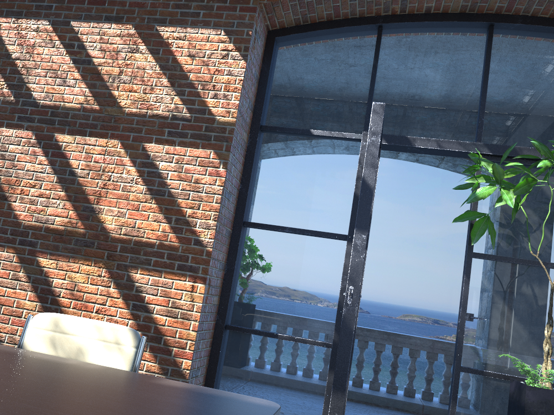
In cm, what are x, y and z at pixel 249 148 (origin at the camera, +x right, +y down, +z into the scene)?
(-22, -49, 405)

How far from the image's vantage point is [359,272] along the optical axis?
2937mm

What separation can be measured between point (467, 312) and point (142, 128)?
2.80m

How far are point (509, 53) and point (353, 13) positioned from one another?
128cm

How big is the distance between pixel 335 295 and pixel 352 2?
7.55 ft

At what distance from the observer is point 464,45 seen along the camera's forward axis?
3.99 metres

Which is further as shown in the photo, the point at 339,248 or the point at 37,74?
the point at 37,74

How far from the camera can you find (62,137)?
3.92m

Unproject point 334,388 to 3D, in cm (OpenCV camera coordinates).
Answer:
(34, 106, 282)

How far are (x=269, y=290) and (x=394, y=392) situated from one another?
12.3ft

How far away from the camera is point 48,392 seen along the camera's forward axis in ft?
4.01

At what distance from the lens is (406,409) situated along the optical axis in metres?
6.14

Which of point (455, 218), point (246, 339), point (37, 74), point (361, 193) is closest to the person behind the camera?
point (361, 193)

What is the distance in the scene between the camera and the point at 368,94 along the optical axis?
401 centimetres

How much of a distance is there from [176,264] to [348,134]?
5.55ft

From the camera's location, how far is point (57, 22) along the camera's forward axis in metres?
4.16

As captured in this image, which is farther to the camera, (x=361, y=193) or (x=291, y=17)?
(x=291, y=17)

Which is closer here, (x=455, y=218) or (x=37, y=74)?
(x=455, y=218)

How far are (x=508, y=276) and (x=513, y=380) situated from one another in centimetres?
83

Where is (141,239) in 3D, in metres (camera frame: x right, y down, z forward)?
(-1.00, 0.24, 3.62)

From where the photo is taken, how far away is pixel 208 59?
151 inches

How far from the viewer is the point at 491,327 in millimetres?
3509

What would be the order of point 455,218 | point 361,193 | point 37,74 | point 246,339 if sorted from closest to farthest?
point 361,193 < point 455,218 < point 246,339 < point 37,74
